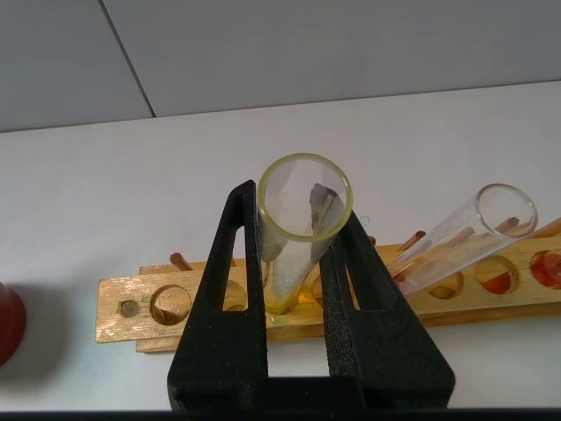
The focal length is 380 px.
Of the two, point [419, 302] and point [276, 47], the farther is point [276, 47].
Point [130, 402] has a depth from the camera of 26.4 cm.
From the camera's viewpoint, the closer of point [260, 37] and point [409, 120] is point [260, 37].
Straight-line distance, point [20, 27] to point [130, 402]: 28.5 cm.
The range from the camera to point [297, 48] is 31.2 cm.
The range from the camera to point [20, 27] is 26.1 cm.
